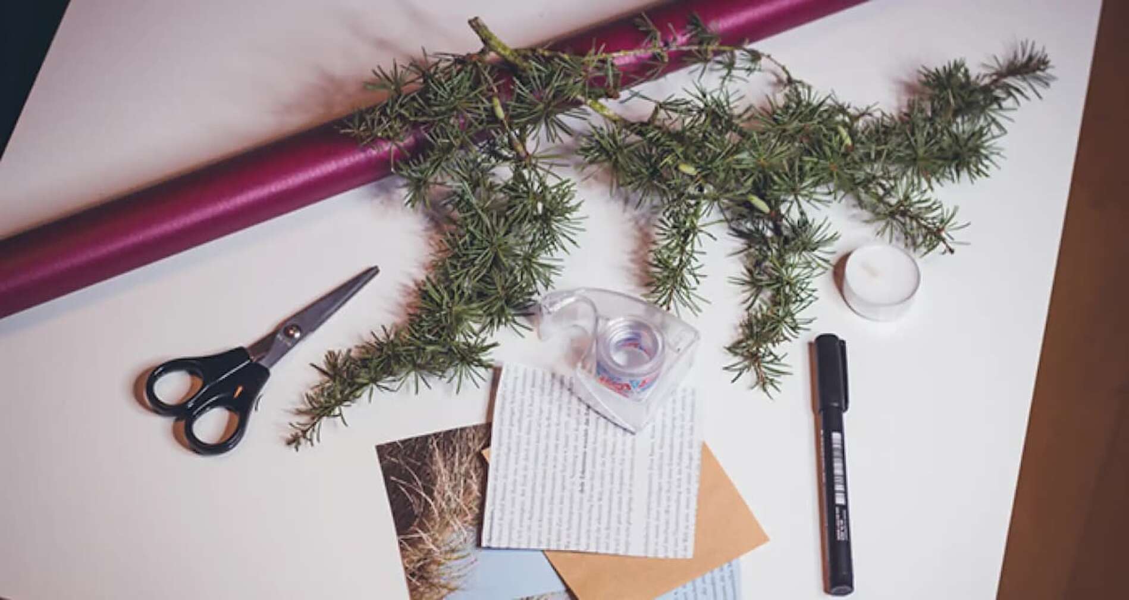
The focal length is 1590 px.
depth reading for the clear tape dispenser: 79.0 centimeters
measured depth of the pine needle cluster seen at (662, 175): 81.4 centimeters
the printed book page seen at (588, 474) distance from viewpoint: 78.1 centimeters
